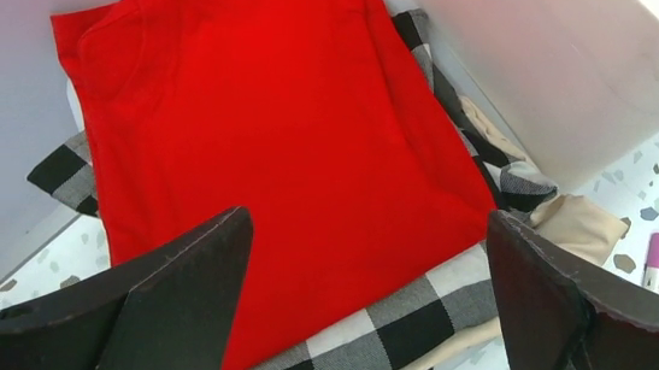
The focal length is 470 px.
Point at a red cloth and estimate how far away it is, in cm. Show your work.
Position in the image: (256, 82)
Edges: (104, 217), (411, 55)
Size in the image = √((411 − 104)² + (217 − 55)²) = 347 px
Actual size ≈ 23.5 cm
Distance from the camera = focal length × actual size ÷ size in the image = 470 × 23.5 ÷ 347 = 31.8 cm
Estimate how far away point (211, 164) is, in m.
0.326
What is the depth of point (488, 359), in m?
0.380
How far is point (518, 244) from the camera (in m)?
0.112
